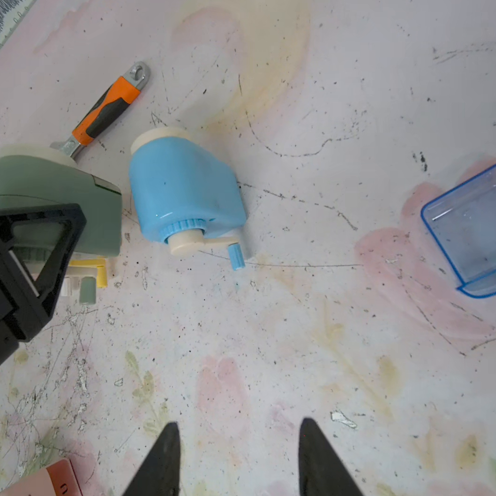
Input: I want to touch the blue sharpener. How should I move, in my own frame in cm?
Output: 4 cm to the left, 3 cm up and 14 cm forward
